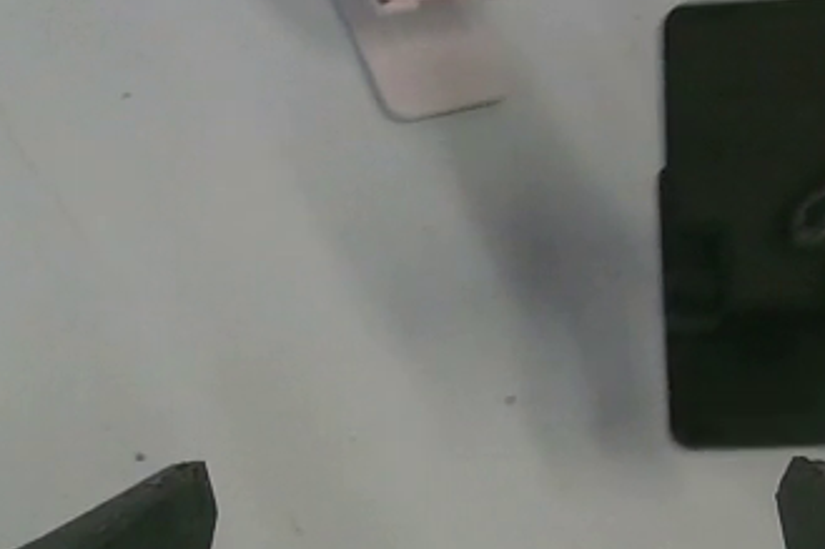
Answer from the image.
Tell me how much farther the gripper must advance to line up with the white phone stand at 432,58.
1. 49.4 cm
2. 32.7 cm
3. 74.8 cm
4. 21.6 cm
2
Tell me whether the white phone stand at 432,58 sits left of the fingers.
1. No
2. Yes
2
